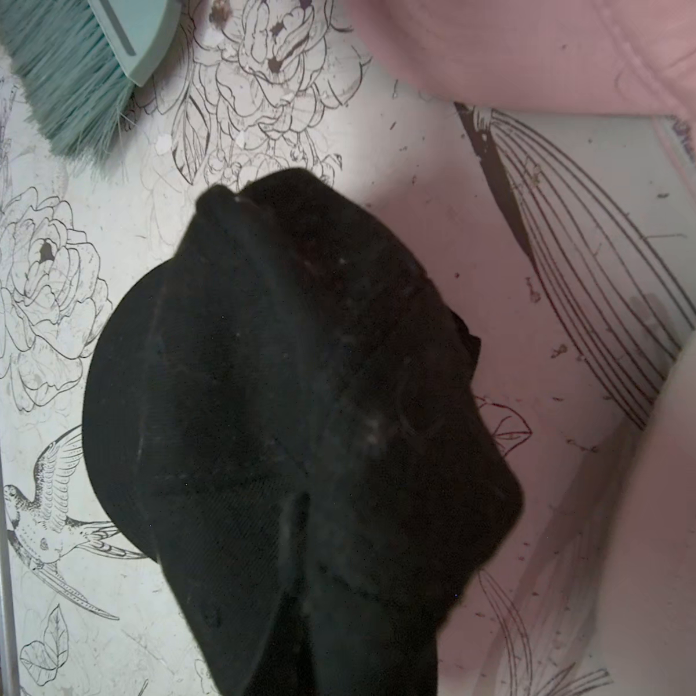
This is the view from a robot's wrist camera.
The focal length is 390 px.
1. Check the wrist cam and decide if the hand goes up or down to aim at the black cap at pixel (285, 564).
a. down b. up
b.
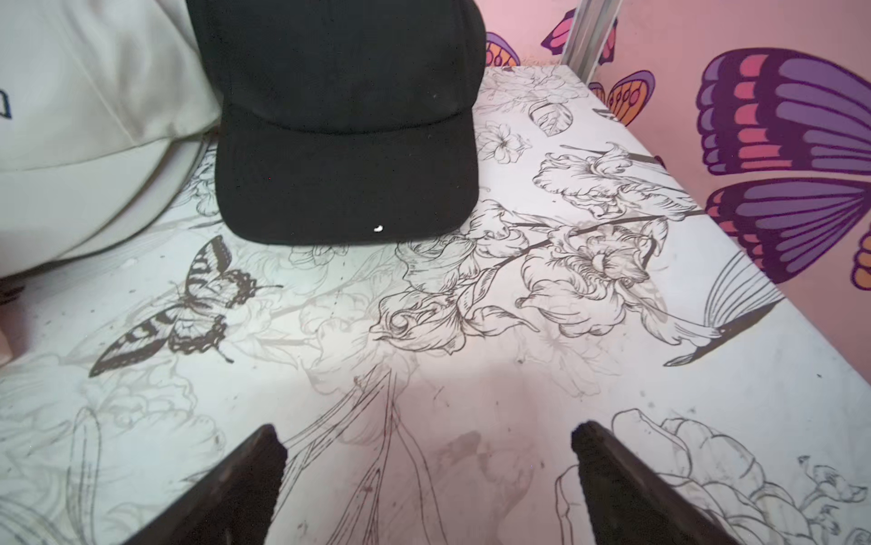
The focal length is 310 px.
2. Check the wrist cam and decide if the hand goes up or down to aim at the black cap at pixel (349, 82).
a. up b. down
a.
